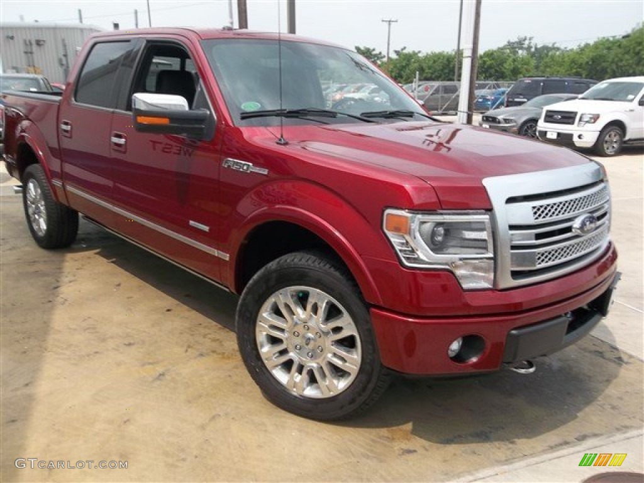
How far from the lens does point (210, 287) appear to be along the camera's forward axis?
183 inches

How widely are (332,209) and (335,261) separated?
279 millimetres

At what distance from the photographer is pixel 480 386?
3.24 meters

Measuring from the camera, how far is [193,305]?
4219 mm

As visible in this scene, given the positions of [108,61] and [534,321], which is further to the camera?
[108,61]

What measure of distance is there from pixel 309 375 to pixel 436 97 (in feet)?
87.9

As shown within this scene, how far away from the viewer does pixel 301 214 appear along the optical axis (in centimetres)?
261

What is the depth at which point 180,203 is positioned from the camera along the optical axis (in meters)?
3.44

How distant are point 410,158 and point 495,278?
2.21ft

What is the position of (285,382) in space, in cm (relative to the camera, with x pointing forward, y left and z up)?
(287, 19, -73)

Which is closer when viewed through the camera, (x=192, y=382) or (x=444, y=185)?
(x=444, y=185)

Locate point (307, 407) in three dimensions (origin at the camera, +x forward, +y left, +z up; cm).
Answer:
(279, 7, -83)

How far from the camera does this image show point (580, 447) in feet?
8.81

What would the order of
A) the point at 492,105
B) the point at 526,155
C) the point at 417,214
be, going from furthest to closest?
the point at 492,105
the point at 526,155
the point at 417,214

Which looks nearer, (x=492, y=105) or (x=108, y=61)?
(x=108, y=61)

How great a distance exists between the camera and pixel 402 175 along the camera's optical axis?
236 cm

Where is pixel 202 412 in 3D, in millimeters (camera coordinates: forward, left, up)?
(2871, 619, -885)

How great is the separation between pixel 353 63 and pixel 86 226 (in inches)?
159

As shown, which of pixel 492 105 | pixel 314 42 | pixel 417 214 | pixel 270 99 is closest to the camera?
pixel 417 214

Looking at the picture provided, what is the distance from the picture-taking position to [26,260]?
5152 mm

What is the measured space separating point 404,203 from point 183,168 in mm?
1618

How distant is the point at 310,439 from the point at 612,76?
5016cm

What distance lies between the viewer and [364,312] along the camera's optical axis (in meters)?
2.46
